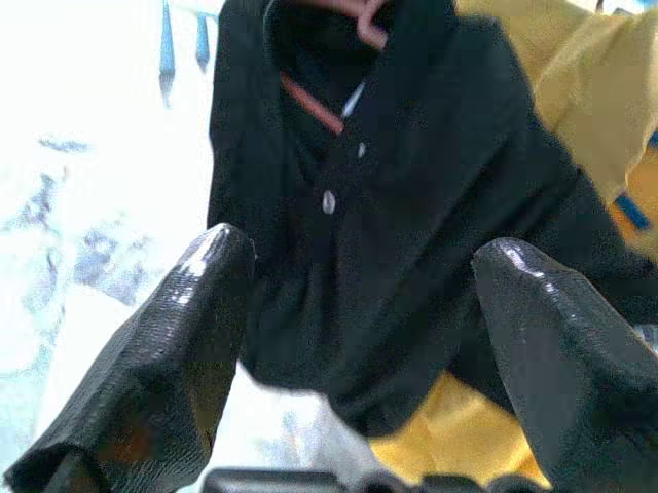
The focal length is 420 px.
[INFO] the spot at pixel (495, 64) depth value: 20 centimeters
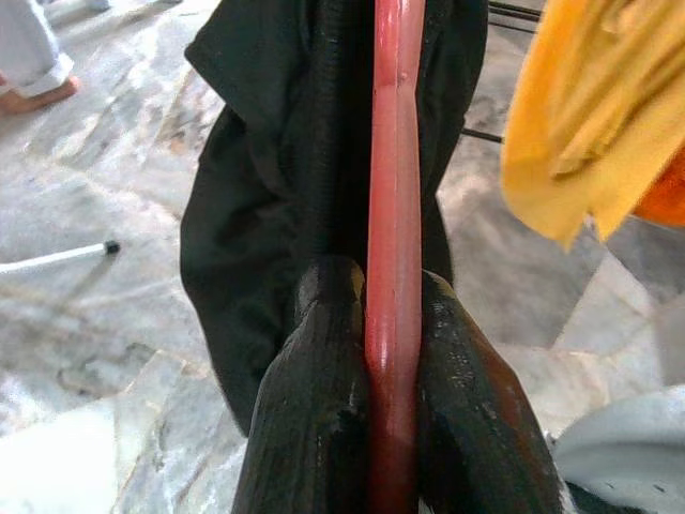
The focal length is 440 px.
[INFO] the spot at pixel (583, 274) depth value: 99 centimeters
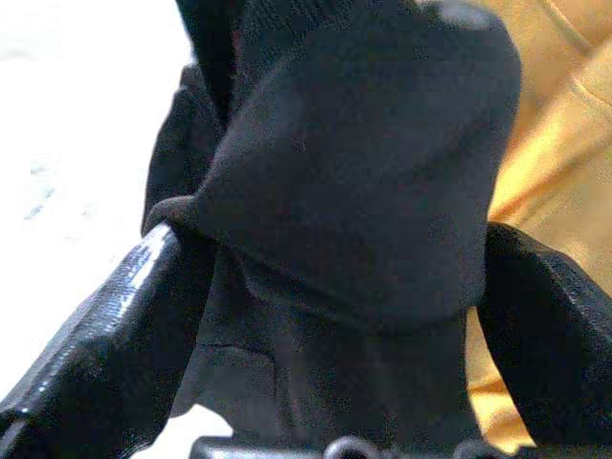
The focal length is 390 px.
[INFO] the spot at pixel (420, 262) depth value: 7 centimeters
